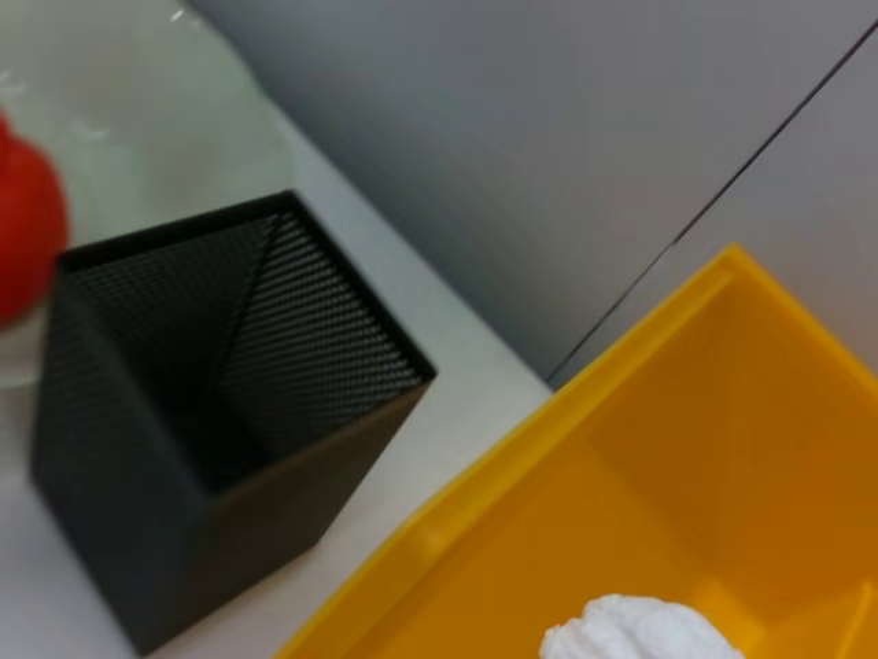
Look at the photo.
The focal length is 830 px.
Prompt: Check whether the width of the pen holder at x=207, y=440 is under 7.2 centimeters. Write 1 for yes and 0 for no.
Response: 0

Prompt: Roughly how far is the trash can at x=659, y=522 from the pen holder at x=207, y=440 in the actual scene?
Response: Best guess: 19.8 centimeters.

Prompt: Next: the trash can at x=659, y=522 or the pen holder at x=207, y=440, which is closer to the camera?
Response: Should be the pen holder.

